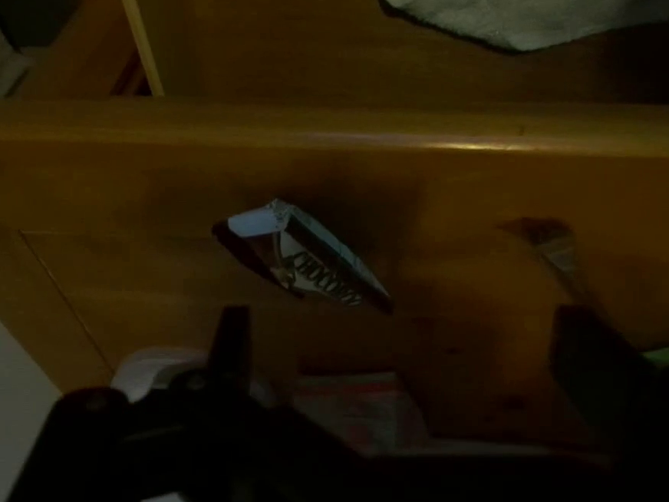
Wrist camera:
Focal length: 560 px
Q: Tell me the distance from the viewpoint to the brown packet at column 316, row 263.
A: Estimated at 13.4 inches.
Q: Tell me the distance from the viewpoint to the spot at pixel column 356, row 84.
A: Estimated at 22.2 inches.
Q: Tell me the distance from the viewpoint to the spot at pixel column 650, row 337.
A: Estimated at 16.4 inches.
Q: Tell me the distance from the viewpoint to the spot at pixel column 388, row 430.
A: Estimated at 18.9 inches.
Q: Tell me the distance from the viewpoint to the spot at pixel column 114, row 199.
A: Estimated at 13.8 inches.
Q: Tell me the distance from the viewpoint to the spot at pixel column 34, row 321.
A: Estimated at 18.4 inches.
